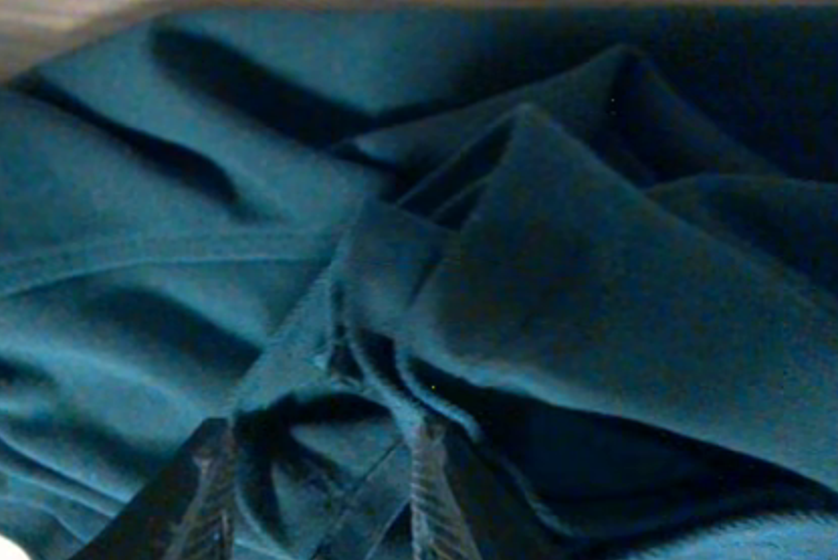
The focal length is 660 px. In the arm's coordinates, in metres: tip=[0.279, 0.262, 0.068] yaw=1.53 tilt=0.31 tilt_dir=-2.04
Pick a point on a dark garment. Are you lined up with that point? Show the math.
Dark garment: at (316, 225)
Where the gripper would land: (366, 381)
Offset right in the image ≈ -0.020 m
Offset up in the image ≈ 0.019 m
Image right, in the arm's axes = (cos(yaw), sin(yaw)) = (cos(1.53), sin(1.53)) = (0.041, 0.999)
Image up, in the arm's axes = (-sin(yaw), cos(yaw)) = (-0.999, 0.041)
Move = offset right × image right + offset up × image up = -0.020 × (0.041, 0.999) + 0.019 × (-0.999, 0.041) = (-0.020, -0.019) m
Target = tip + move = (0.279, 0.262) + (-0.020, -0.019) = (0.259, 0.243) m
Length of the move = √((-0.020)² + (-0.019)²) = 0.028 m
Lined up (within 0.02 m)? 0.028 ≥ 0.02, so no
